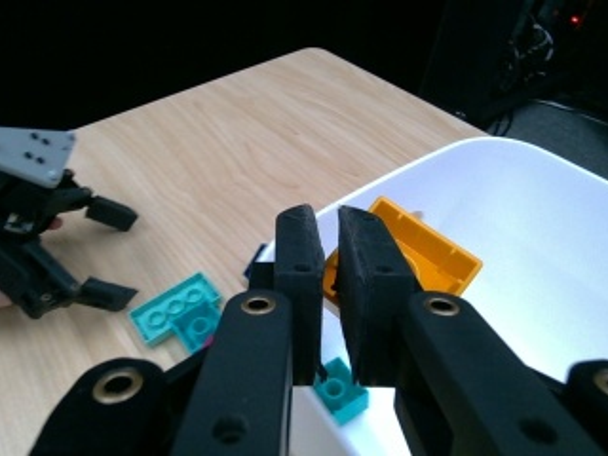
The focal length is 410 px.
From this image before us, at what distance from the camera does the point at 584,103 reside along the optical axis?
68.67 inches

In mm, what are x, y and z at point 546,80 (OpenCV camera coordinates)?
(966, -588, 1665)

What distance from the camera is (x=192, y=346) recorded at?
0.29m

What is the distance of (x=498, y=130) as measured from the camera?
5.507 ft

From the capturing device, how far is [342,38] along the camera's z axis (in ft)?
3.92

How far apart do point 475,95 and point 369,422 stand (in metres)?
1.46

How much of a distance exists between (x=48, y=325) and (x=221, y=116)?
0.31 m

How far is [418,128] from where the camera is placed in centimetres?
50.0

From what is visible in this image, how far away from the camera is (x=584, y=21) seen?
1.62 m

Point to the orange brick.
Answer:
(413,251)

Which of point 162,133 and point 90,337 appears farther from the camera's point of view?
point 162,133

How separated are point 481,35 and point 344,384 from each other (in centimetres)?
140.2

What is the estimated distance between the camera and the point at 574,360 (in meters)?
0.26

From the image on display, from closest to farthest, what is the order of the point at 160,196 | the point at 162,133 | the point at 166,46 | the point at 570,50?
the point at 160,196 < the point at 162,133 < the point at 166,46 < the point at 570,50

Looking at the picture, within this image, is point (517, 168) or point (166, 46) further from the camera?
point (166, 46)

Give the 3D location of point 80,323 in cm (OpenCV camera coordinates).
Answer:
(-17.2, 7.4, 31.2)

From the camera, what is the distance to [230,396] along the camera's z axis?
5.1 centimetres

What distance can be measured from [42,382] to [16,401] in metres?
0.02
